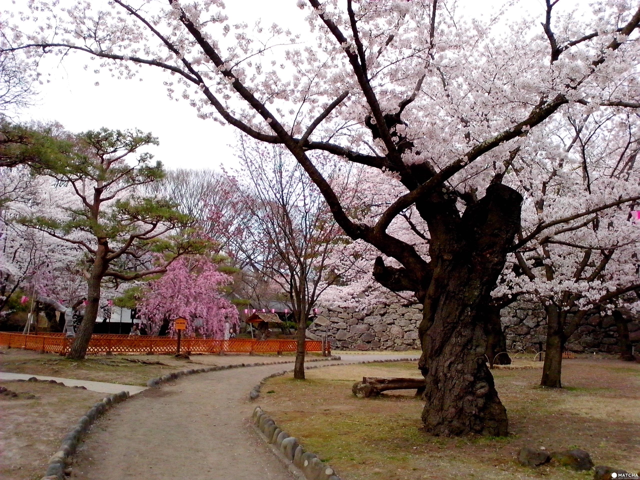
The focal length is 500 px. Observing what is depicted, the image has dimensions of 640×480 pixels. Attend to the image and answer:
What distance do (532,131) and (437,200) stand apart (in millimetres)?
2564

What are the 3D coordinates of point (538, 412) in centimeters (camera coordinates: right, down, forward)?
(336, 264, 768)

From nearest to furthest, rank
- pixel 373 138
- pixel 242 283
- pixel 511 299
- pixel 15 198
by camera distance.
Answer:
pixel 373 138 < pixel 15 198 < pixel 511 299 < pixel 242 283

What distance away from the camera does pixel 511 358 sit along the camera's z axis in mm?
21453

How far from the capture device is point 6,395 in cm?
759

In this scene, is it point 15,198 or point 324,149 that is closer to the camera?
point 324,149

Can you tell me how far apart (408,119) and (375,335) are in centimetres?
2190

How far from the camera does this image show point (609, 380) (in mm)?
12742

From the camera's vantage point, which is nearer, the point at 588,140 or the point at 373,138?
the point at 373,138

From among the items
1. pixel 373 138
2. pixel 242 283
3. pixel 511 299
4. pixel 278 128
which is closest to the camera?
pixel 278 128

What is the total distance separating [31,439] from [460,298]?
16.6 ft

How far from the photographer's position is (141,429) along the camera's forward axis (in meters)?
6.80

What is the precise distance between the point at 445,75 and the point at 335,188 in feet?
21.7

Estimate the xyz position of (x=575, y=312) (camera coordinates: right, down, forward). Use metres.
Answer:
(10.99, 3.11, 21.50)

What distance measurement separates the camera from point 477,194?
8.84 meters

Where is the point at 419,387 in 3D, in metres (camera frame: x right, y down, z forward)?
(1.96, 2.89, 9.83)

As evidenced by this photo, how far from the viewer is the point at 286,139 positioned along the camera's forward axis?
5.90 m

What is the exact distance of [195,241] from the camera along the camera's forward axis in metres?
14.0

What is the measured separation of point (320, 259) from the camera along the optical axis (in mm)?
20031

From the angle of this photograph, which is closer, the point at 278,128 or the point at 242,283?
the point at 278,128

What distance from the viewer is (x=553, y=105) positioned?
5.63 metres

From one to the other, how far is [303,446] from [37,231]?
17.0 metres

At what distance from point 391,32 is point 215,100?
2.28 m
